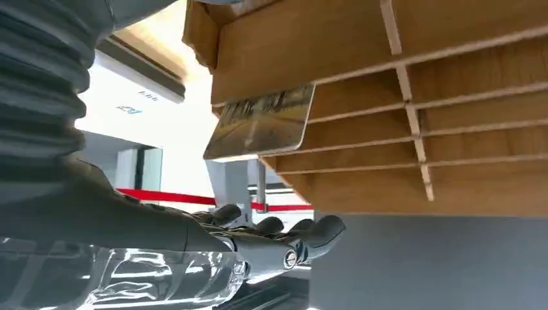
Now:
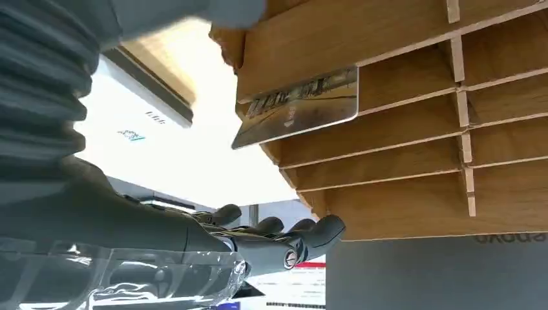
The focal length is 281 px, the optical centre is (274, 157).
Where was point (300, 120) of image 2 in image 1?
[258, 139]
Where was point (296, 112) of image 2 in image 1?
[257, 129]
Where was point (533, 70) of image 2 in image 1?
[470, 96]
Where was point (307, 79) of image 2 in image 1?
[271, 91]
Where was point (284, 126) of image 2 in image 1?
[245, 144]
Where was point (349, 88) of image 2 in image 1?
[301, 109]
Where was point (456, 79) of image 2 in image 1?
[404, 98]
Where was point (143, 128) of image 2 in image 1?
[138, 104]
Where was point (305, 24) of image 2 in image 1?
[274, 30]
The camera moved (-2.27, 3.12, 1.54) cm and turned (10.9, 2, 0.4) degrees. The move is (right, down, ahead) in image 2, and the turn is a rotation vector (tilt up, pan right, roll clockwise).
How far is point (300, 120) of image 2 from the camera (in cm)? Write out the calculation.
Match in image 1: (258, 139)
Lens distortion: small
Without the rotation = (258, 139) rotated by (-10.9, -2, -0.4) degrees = (248, 193)
Parallax in y = 193 - 120 = 73 px
Pixels from centre = 193 - 157 = 36 px
Depth = (focal length * move down - pixels from centre * move ahead) / parallax = (281 * 3.12 - 36 * 1.54) / 73 = (876.72 - 55.44) / 73 = 821.28 / 73 = 11.3 cm
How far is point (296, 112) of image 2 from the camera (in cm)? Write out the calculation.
Match in image 1: (257, 129)
Lens distortion: small
Without the rotation = (257, 129) rotated by (-10.9, -2, -0.4) degrees = (247, 183)
Parallax in y = 183 - 112 = 71 px
Pixels from centre = 183 - 157 = 26 px
Depth = (focal length * move down - pixels from centre * move ahead) / parallax = (281 * 3.12 - 26 * 1.54) / 71 = (876.72 - 40.04) / 71 = 836.68 / 71 = 11.8 cm
